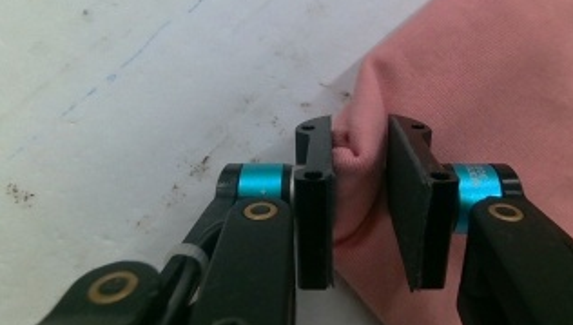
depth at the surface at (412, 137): 0.089 metres
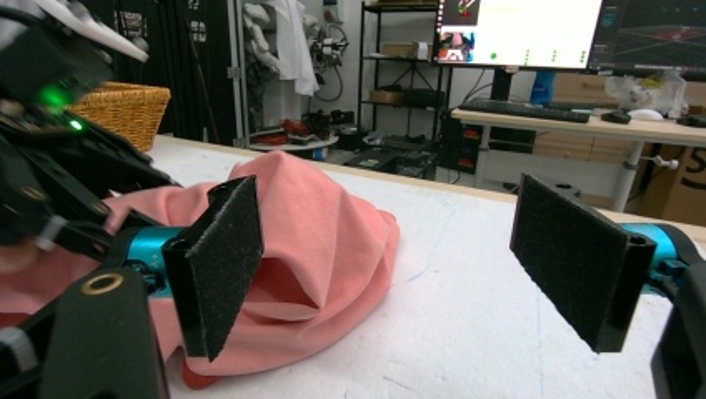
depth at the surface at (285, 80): 2.540 metres
